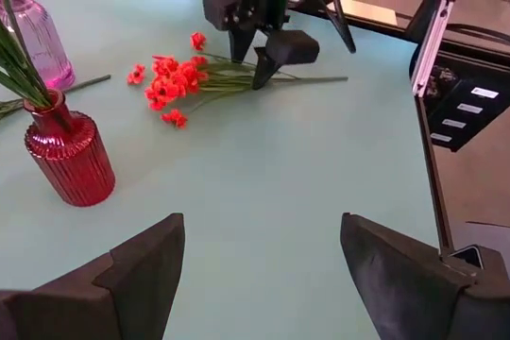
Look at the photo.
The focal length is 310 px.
Question: Work out how far left or right the pink vase at 34,22 is from the claw. Report lengths in inches. Tell me briefly.
Answer: 9.6 in left or so.

Question: How much left-right adjustment before the fingers are lined up with the red vase at 63,143? Report lengths in inches. Tell me briefly.
Answer: Close to 6.2 in left.

Question: What is the up/down distance the TCP must travel in the tool frame to align with the pink vase at 34,22? Report lengths in inches. Tell me briefly.
Answer: 3.9 in up in the tool frame.

Question: Along the approach direction, how far must the gripper still advance to reach the pink vase at 34,22? Report lengths in inches. Tell me briefly.
Answer: 11.2 in ahead.

Question: How much farther forward along the approach axis is the red vase at 63,143 than the fingertips? Report lengths in inches. Tell me briefly.
Answer: Approximately 6.0 in.

